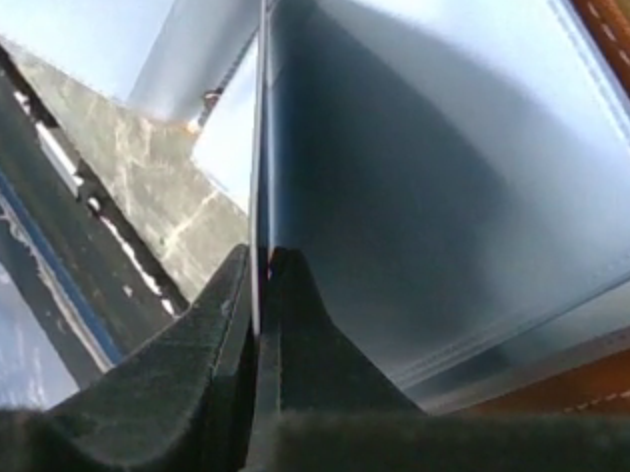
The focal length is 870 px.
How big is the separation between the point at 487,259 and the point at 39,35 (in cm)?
9.0

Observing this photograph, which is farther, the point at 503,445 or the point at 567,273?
the point at 567,273

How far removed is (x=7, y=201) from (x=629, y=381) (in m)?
0.28

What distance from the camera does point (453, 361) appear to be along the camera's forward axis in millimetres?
130

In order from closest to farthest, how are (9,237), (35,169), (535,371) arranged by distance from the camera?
(535,371) → (35,169) → (9,237)

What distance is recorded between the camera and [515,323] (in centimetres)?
11.7

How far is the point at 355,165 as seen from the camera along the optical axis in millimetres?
131

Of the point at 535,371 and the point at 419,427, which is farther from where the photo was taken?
the point at 535,371

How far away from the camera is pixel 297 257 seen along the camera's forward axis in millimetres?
138

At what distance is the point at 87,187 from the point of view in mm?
265

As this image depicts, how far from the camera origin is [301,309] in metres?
0.11

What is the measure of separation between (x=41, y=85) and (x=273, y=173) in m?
0.15

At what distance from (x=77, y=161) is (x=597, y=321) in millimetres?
198

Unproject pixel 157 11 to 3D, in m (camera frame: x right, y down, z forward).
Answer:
(-0.026, -0.037, 0.139)

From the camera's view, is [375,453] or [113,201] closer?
[375,453]

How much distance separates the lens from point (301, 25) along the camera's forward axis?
0.420 ft

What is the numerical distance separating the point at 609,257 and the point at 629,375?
0.02 m

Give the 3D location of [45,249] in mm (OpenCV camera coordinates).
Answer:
(-100, 4, 322)

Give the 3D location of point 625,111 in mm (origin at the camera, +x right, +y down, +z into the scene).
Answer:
(33, -13, 92)

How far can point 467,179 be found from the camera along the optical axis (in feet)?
0.38

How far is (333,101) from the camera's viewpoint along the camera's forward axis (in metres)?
0.13

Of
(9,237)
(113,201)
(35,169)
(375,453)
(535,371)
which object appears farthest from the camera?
(9,237)

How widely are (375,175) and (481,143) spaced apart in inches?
0.88
